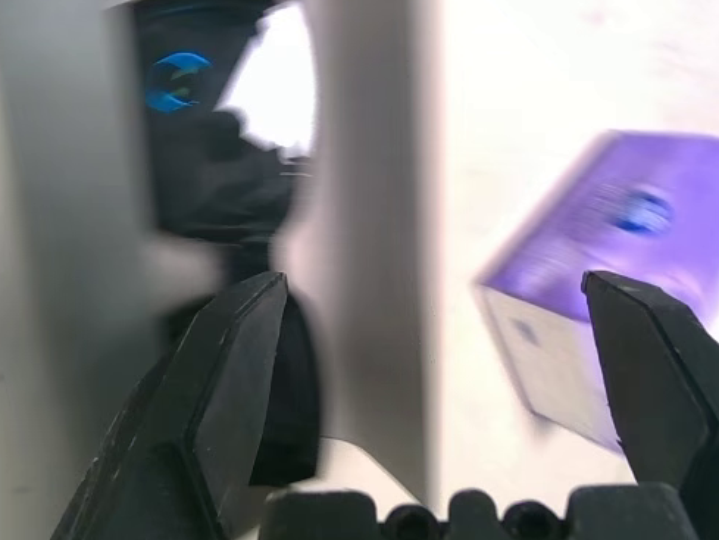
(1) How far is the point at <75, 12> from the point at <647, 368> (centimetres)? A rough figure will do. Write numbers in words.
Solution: fourteen centimetres
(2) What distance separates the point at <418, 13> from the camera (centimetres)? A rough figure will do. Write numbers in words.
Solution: fourteen centimetres
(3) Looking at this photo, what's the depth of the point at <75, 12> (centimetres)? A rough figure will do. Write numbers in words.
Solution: thirteen centimetres
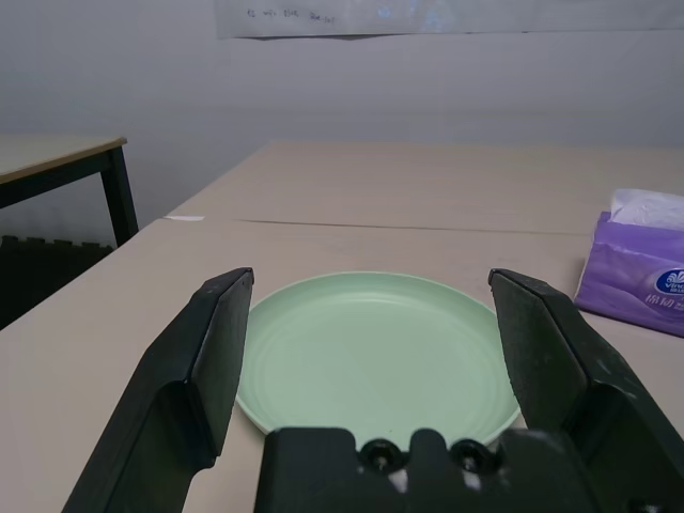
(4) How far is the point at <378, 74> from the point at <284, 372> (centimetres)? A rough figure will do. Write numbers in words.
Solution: one hundred thirty-four centimetres
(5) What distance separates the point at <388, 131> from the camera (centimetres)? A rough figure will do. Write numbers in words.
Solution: one hundred forty-nine centimetres
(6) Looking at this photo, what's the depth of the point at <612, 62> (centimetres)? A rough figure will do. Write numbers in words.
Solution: one hundred thirty-one centimetres
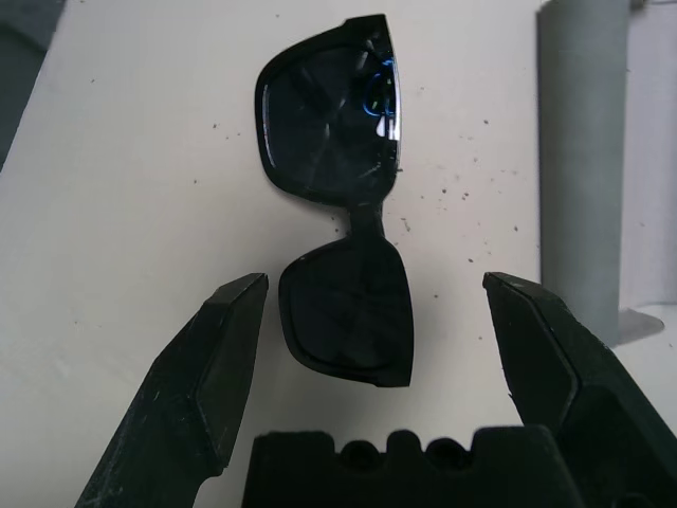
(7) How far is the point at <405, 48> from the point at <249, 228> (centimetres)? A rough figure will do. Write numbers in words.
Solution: nine centimetres
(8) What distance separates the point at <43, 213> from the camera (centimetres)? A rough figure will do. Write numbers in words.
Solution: fourteen centimetres
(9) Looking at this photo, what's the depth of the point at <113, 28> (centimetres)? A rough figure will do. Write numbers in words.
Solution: thirteen centimetres
